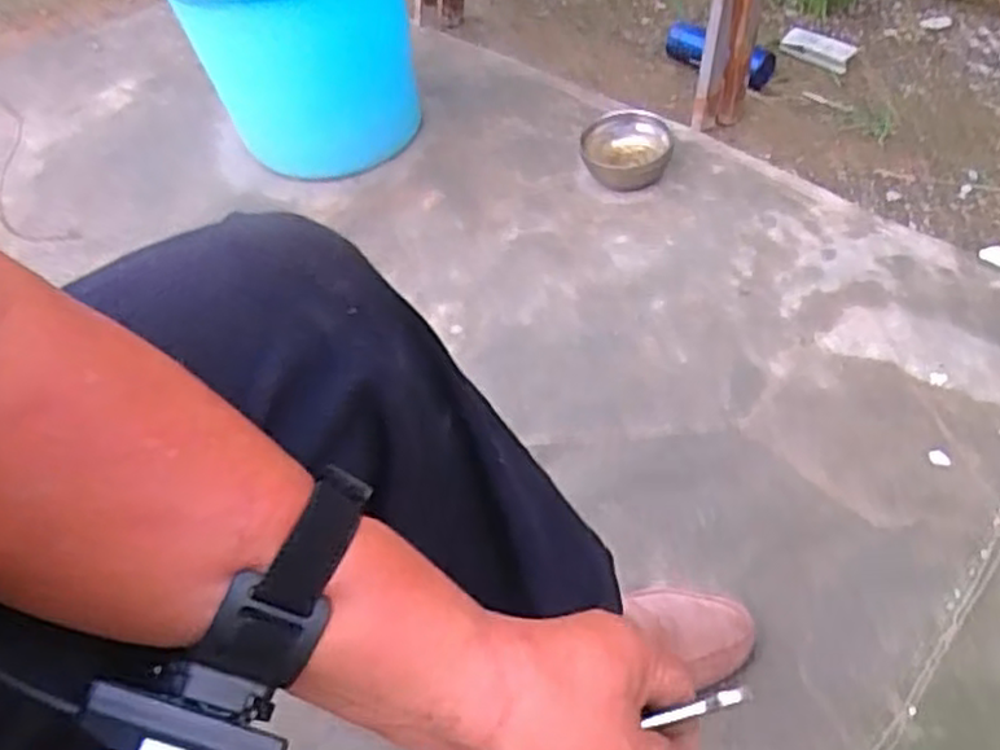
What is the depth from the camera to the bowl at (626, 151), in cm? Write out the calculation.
Opposite edges: (579, 150), (673, 150)
Actual size parallel to the image plane ≈ 13.2 cm
Size in pixels = 673 − 579 = 94 px
Focal length ≈ 850 px
Distance from the camera = focal length × actual size / size in pixels = 850 × 13.2 / 94 = 119.4 cm
